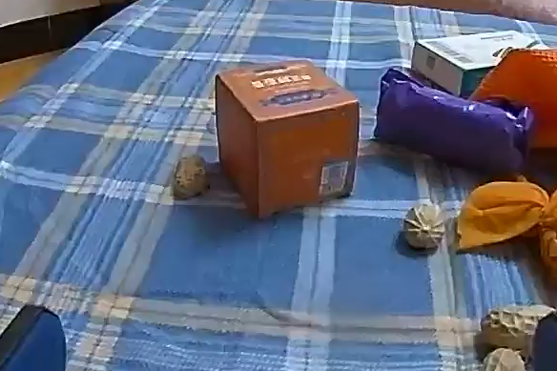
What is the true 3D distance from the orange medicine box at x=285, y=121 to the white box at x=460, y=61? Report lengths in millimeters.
Around 153 mm, point to point.
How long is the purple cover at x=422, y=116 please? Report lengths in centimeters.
Approximately 7.1 cm.
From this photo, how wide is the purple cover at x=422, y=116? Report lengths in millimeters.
The purple cover at x=422, y=116: about 30 mm.
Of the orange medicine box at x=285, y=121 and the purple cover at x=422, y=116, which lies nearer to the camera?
That's the orange medicine box.
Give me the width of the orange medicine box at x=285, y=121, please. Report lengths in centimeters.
Somewhere near 6.0 cm.
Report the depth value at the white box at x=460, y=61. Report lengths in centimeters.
32.8 cm, roughly.
